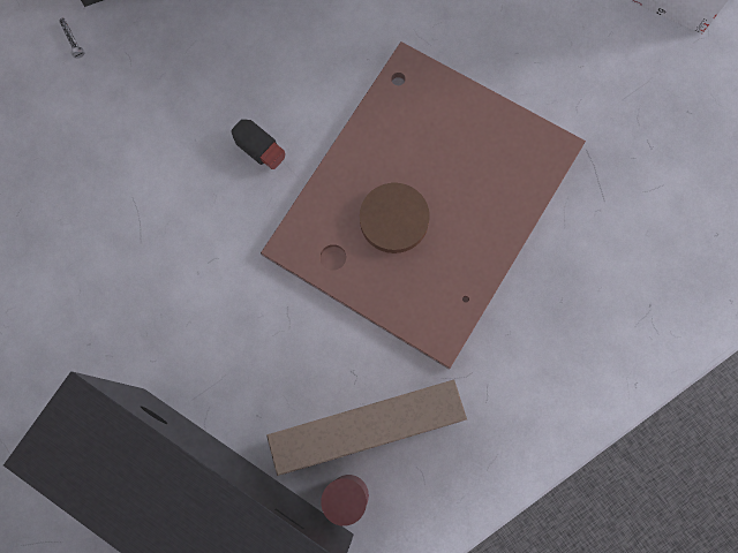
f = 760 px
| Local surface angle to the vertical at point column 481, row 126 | 90° |
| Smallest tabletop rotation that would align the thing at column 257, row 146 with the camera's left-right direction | 41° |
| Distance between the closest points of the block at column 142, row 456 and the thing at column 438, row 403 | 1.0cm |
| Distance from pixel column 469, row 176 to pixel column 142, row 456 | 29.3cm |
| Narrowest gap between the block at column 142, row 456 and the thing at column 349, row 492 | 0.5cm |
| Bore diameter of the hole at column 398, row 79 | 1.1cm |
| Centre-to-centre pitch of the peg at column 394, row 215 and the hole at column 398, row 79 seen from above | 10.8cm |
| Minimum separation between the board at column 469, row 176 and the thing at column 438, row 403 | 1.3cm |
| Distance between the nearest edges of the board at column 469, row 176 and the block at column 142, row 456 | 12.2cm |
